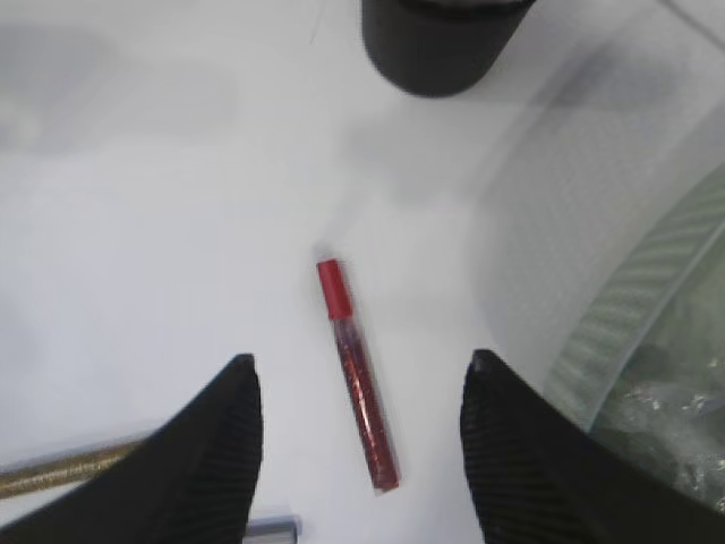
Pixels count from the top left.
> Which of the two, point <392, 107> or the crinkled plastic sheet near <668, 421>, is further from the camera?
point <392, 107>
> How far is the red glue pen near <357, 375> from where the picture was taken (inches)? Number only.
11.8
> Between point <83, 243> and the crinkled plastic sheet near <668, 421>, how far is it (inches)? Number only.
12.6
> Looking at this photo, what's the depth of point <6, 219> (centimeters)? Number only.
31.7
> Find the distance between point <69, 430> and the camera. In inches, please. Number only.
12.2
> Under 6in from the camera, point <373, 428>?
No
